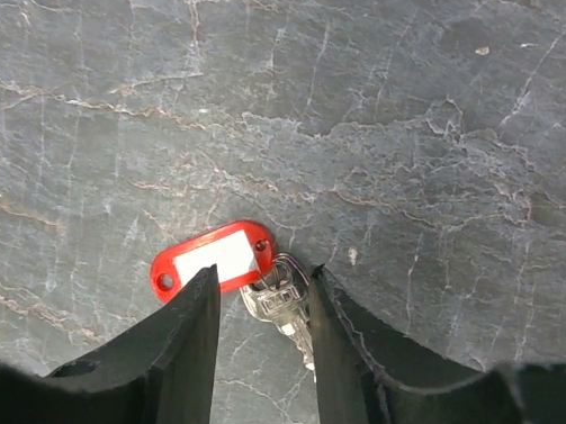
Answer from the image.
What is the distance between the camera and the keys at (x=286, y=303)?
Close to 169 millimetres.
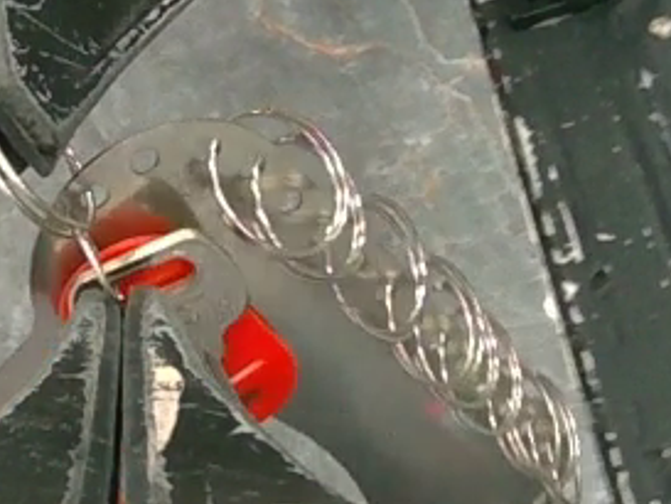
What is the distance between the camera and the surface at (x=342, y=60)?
Close to 581 millimetres.
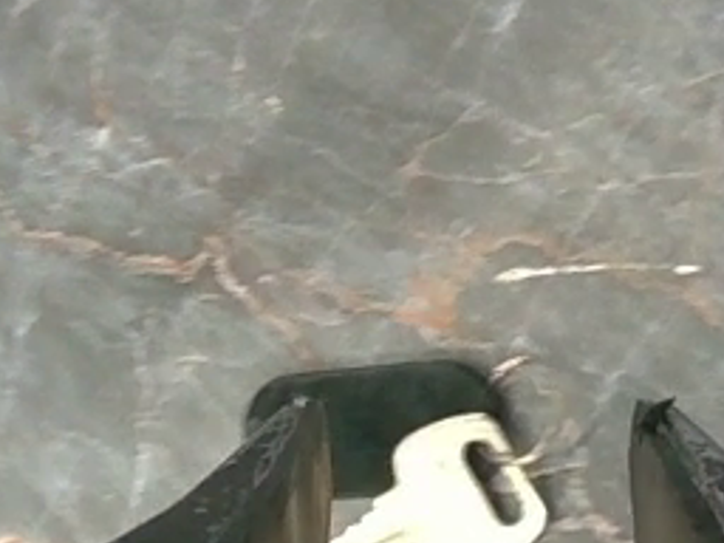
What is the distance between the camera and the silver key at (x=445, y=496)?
Close to 196 millimetres.
